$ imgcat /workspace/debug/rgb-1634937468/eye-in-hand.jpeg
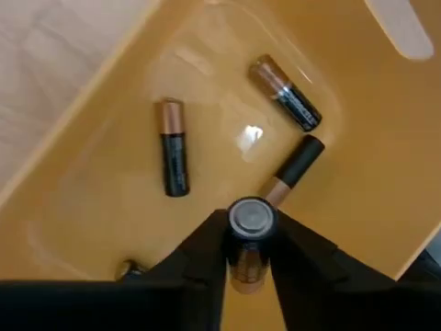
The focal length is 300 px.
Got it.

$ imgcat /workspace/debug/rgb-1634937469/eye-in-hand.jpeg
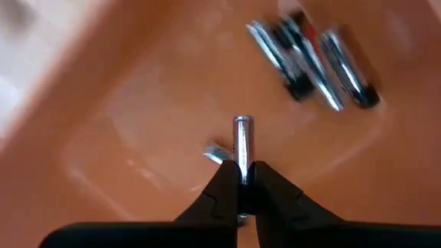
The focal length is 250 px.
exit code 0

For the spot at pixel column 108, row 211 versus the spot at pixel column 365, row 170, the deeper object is the spot at pixel column 108, row 211.
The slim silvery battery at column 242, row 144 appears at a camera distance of 0.100 m.
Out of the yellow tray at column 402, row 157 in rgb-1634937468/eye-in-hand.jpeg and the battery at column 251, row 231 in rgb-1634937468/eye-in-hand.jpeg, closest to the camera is the battery.
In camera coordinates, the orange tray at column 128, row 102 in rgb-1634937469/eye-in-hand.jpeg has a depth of 0.138 m.
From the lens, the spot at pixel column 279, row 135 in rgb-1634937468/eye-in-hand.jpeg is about 0.174 m away.
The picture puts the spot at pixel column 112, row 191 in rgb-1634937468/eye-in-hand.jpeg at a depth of 0.155 m.
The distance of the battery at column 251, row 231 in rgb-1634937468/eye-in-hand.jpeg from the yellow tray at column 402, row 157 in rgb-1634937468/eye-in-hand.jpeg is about 0.100 m.
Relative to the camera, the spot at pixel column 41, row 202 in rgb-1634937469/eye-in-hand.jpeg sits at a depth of 0.136 m.
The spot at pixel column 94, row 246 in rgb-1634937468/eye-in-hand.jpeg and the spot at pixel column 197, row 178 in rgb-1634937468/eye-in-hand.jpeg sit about 0.066 m from each other.
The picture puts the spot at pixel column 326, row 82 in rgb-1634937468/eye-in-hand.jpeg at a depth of 0.169 m.
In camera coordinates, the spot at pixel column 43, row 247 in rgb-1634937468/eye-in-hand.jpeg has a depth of 0.152 m.
